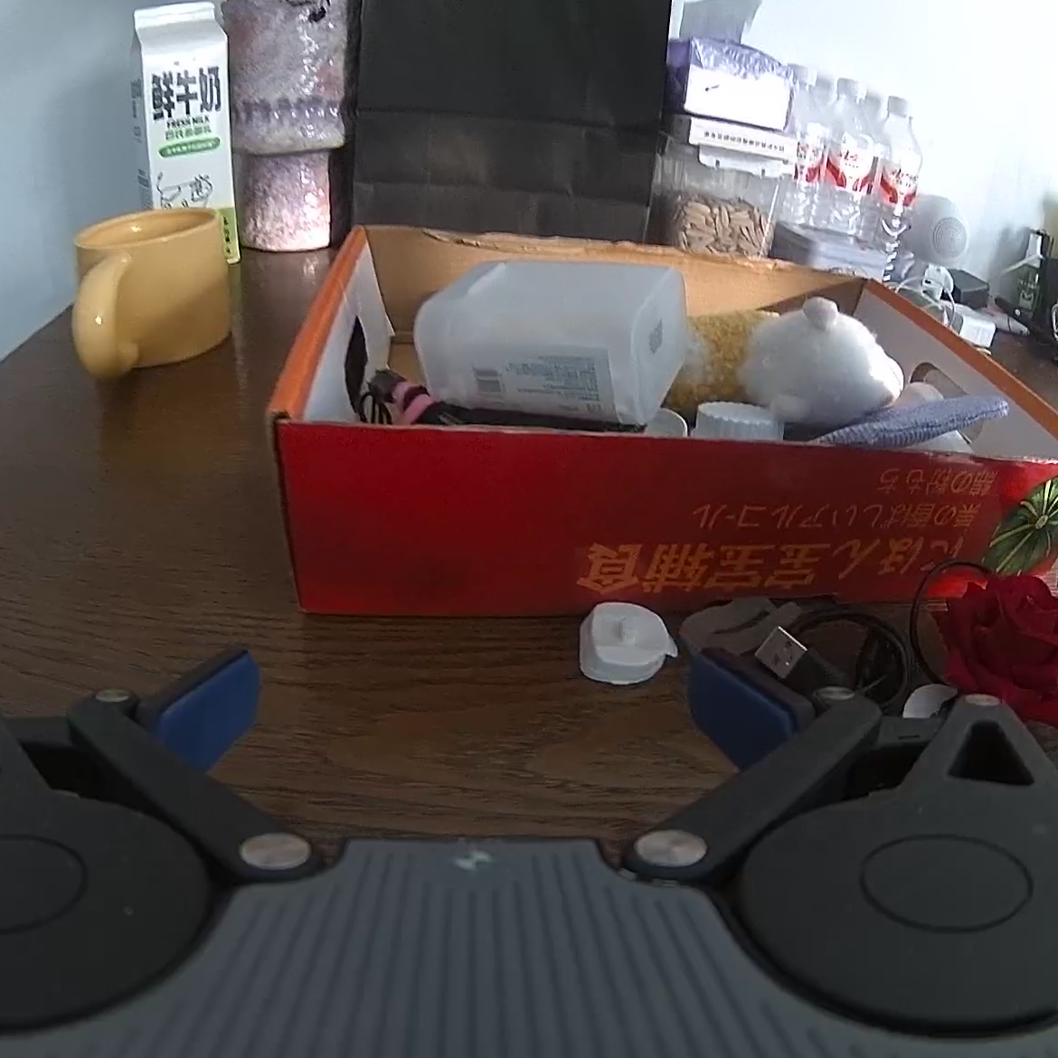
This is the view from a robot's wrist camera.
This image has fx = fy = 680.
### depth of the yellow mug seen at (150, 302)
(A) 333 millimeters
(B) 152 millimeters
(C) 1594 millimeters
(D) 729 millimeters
A

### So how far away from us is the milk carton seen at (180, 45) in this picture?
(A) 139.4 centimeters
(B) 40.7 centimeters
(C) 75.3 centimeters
B

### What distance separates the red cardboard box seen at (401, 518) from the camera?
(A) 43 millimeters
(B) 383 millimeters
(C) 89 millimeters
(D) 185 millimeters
D

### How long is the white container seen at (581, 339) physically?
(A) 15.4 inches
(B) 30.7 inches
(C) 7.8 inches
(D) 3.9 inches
D

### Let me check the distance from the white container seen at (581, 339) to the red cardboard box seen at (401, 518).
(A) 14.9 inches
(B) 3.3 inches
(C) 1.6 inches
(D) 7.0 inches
B

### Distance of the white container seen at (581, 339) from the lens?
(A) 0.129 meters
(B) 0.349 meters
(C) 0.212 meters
C

